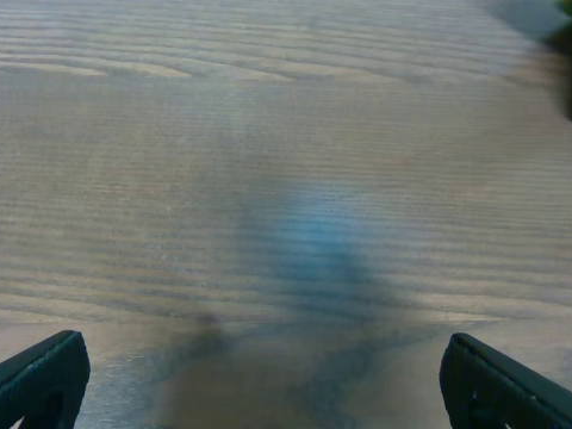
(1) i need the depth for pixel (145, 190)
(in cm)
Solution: approx. 22.4 cm
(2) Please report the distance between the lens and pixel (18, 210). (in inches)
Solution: approx. 8.2 in
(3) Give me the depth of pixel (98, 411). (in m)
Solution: approx. 0.162 m
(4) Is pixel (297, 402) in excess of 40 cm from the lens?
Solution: no
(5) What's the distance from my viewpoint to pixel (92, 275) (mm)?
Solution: approx. 193 mm
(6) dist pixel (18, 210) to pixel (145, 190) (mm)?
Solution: approx. 71 mm
